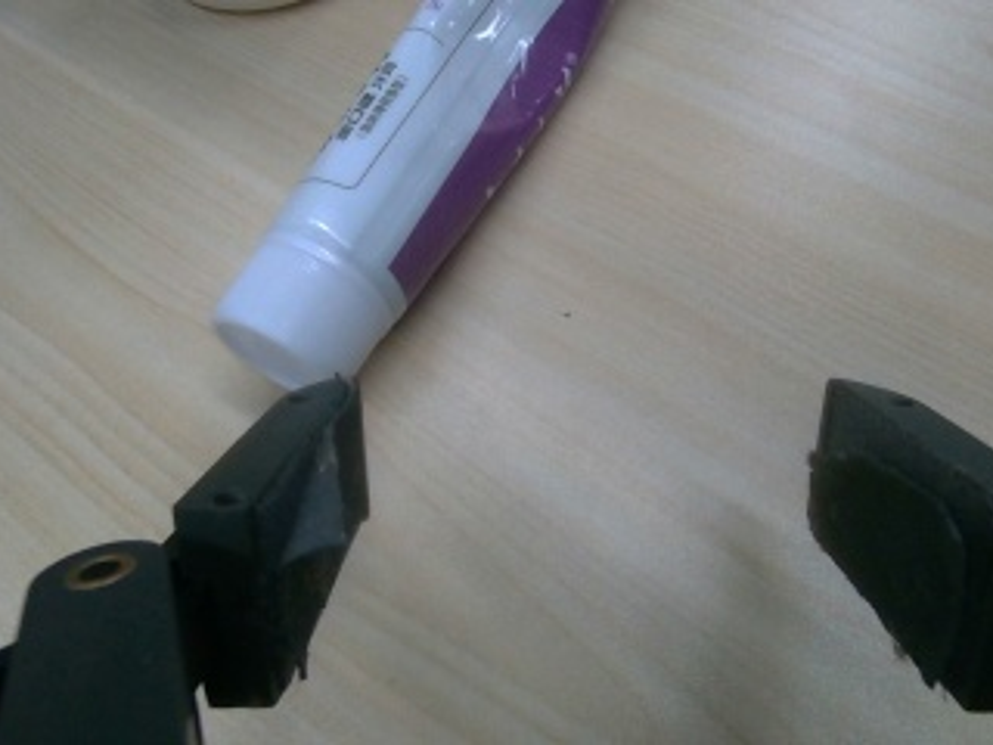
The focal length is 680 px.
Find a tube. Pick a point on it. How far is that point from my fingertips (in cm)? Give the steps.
Where the fingertips would meet: pixel (579, 411), depth ≈ 11.2 cm
Tube: pixel (457, 100), depth ≈ 14.0 cm
Forward = object depth - fingertip depth = 14.0 - 11.2 = 2.8 cm
Right of the fingertips ≈ -2.3 cm
Down from the fingertips ≈ -6.3 cm
Total distance = sqrt(forward^2 + right^2 + down^2) = sqrt(2.8^2 + (-2.3)^2 + (-6.3)^2) = 7.3 cm
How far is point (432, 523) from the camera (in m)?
0.127
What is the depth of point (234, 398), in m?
0.140
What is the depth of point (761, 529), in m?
0.125
